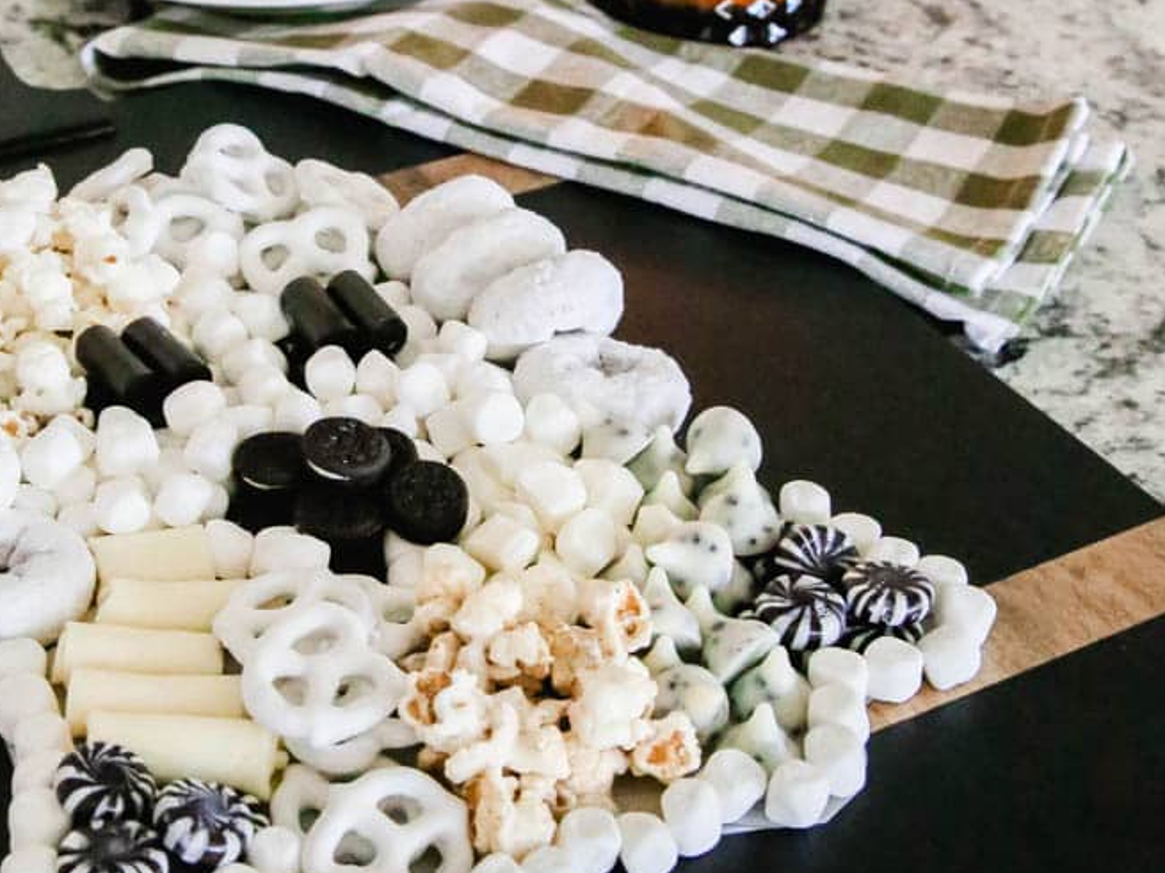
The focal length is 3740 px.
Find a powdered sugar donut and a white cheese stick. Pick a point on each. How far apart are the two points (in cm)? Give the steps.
Powdered sugar donut: at (2, 584), depth ≈ 115.6 cm
White cheese stick: at (194, 749), depth ≈ 110.5 cm
Offset in the image plane ≈ 7.7 cm
Depth offset = 115.6 - 110.5 = 5.1 cm
Straight-line distance = √(offset in the image plane² + depth offset²) = √(7.7² + 5.1²) = 9.2 cm
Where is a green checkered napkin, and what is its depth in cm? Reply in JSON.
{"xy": [699, 130], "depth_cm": 142.3}
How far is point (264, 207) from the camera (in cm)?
135.1
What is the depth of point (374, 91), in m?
1.465
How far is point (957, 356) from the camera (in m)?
1.310
